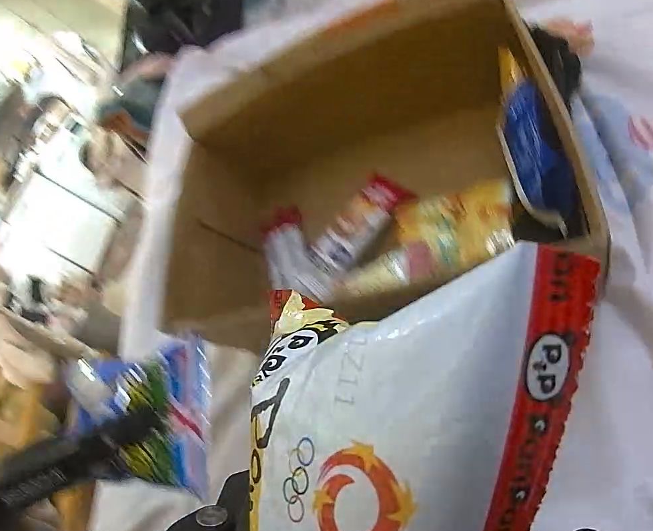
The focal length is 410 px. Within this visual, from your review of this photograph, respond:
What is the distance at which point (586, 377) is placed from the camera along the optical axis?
17.6 centimetres

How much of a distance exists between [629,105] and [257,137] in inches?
12.15

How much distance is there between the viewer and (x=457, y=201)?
0.239 metres

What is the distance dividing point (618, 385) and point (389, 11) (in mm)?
404

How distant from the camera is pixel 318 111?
321 millimetres

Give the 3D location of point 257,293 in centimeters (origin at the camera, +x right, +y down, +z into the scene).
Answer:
(-6.2, 2.4, 36.9)

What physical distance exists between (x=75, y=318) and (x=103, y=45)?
2495 millimetres

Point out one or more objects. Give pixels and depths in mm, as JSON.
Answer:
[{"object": "white bag", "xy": [409, 464], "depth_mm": 45}]

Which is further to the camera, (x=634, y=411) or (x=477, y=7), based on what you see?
(x=477, y=7)

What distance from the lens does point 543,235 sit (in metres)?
0.209

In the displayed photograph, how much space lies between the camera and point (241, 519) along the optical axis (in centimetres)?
7.6

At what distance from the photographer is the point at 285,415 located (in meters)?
0.064

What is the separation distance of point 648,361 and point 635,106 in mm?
198

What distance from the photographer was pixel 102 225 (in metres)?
2.595

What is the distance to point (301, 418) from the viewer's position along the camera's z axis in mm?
60

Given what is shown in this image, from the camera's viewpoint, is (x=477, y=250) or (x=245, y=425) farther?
(x=245, y=425)

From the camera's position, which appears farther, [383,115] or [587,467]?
[383,115]

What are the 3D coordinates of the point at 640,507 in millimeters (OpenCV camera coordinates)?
(146, 104, 122)
